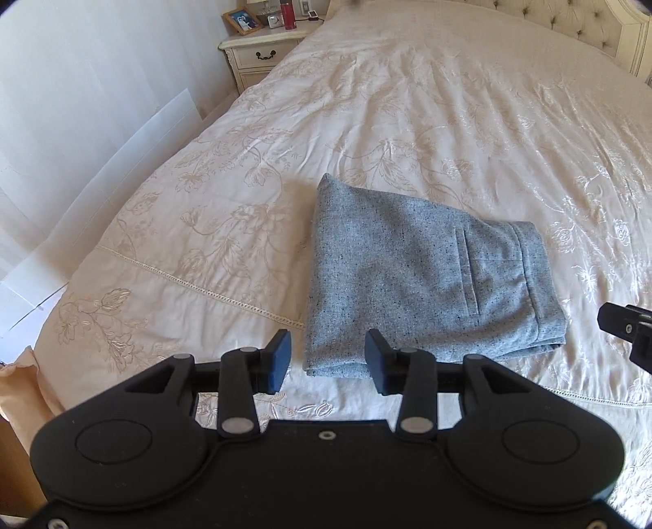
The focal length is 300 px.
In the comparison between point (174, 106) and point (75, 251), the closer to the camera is point (75, 251).
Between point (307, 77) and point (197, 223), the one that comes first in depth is point (197, 223).
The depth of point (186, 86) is 48.2 inches.
